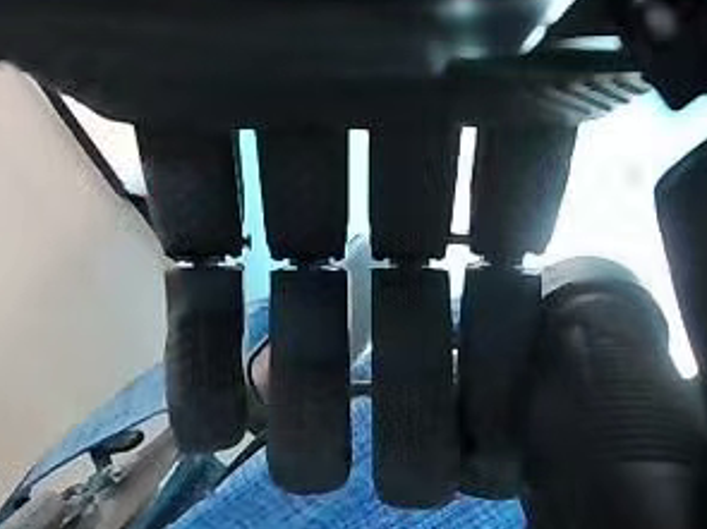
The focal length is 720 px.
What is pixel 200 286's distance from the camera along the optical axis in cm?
11.9

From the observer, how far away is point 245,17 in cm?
6.6

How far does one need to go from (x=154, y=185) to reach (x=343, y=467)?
53 mm

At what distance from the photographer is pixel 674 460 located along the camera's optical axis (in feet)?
0.24

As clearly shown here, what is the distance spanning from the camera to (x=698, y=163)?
66mm

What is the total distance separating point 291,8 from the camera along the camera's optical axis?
6.5 cm

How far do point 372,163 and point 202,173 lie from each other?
0.081 ft

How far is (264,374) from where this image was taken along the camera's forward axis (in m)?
0.13

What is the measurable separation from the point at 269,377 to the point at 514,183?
0.05m

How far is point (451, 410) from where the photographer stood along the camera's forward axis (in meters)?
0.10

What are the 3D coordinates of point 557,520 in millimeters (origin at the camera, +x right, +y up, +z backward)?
(22, -28, -75)

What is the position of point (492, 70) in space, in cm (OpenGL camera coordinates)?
(1.5, 2.1, -8.3)

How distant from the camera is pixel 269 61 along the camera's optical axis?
2.80 inches

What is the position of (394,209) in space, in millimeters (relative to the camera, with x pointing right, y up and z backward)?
(6, 8, -109)

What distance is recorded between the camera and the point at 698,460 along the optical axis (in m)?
0.07
